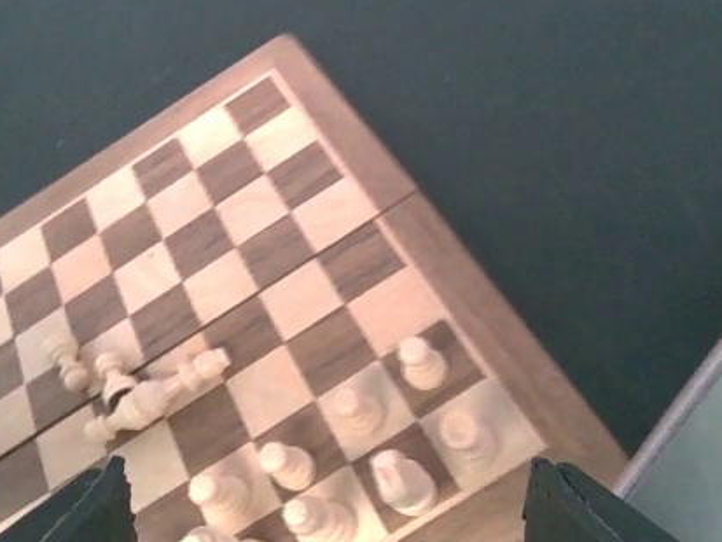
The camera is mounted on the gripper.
- Measure the sideways offset of the chessboard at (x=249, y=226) from the jaws. (Unit: cm)
- left 3.6 cm
- How far forward of the tool tip is the chessboard, along the tool axis (cm)?
- 23.2 cm
- Is my end effector aligned on the pawn at (x=287, y=464) inside 4 cm? (Y/N)
- N
